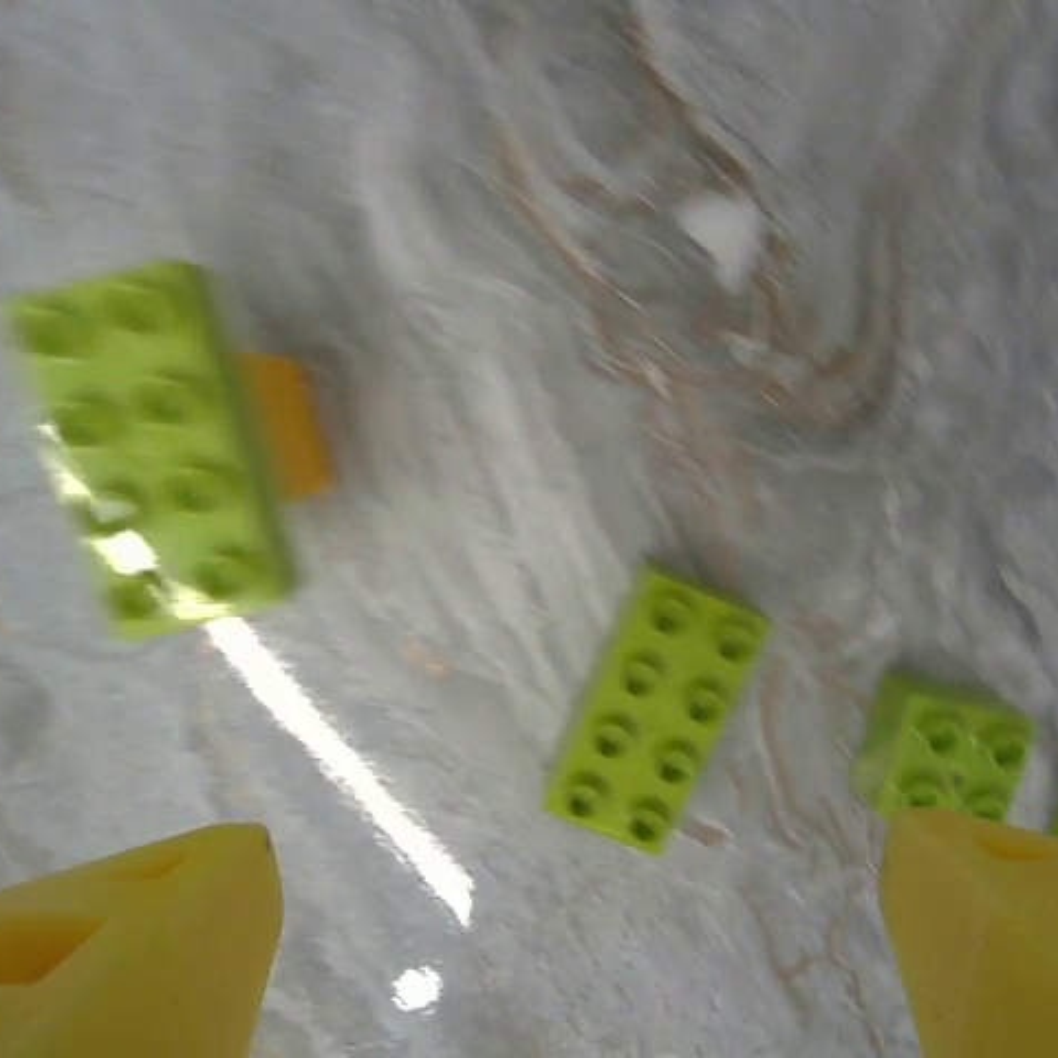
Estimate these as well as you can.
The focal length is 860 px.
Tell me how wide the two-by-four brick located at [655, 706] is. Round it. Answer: 3 cm.
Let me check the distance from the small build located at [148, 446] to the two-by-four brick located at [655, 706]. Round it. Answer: 12 cm.
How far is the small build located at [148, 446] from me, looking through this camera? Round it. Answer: 15 cm.
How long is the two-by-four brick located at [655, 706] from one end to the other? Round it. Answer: 6 cm.
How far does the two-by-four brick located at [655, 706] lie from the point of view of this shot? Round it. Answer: 20 cm.
